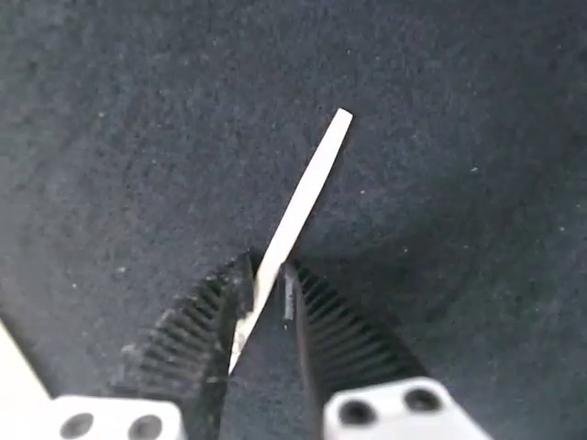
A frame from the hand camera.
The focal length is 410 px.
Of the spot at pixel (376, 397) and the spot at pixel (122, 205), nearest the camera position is the spot at pixel (376, 397).
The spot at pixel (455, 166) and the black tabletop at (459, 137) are 0.3 inches apart.
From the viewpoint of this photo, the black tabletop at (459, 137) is 5.0 inches away.
